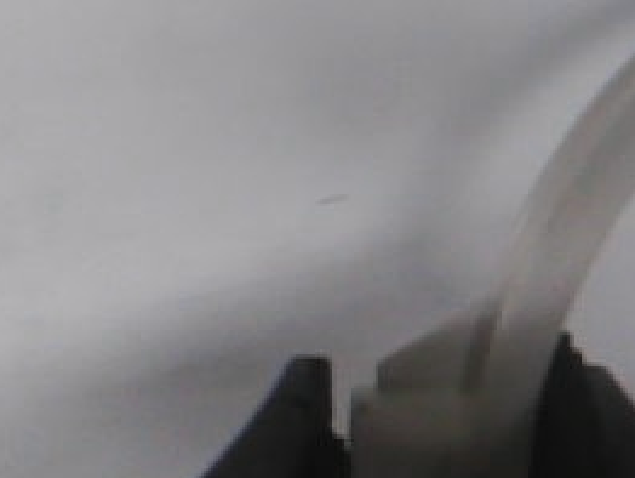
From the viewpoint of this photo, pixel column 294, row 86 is 19.2 cm away.
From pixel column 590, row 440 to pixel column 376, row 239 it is 9.0 cm.
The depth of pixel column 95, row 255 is 19.6 cm.
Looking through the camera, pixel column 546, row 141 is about 19.1 cm away.
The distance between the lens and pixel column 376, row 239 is 19.4 cm.
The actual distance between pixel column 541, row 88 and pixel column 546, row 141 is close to 0.9 cm.
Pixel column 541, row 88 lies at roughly 19.0 cm from the camera.
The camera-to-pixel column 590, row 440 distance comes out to 10.7 cm.
